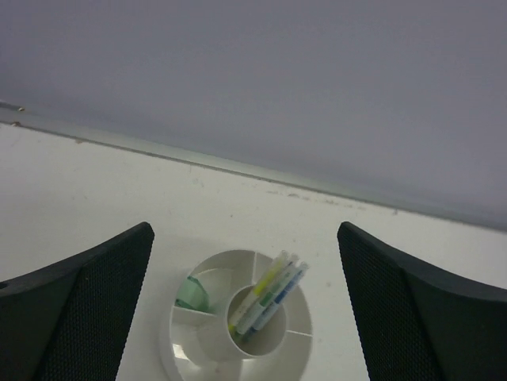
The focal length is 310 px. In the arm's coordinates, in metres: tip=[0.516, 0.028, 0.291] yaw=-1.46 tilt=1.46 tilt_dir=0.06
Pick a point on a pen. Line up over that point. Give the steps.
Pen: pixel (279, 262)
Where the gripper would land: (167, 318)
Error right in the picture ~ 0.075 m
Error up in the picture ~ 0.039 m
Picture right, in the arm's axes = (cos(yaw), sin(yaw)) = (cos(-1.46), sin(-1.46)) = (0.111, -0.994)
Picture up, in the arm's axes = (-sin(yaw), cos(yaw)) = (0.994, 0.111)
Move = error right * picture right + error up * picture up = 0.075 * (0.111, -0.994) + 0.039 * (0.994, 0.111) = (0.047, -0.070) m
New position = tip + move = (0.516, 0.028) + (0.047, -0.070) = (0.563, -0.042) m
Length of the move = sqrt(0.047**2 + (-0.070)**2) = 0.084 m
Lined up before the move (within 0.02 m)? 0.084 >= 0.02, so no
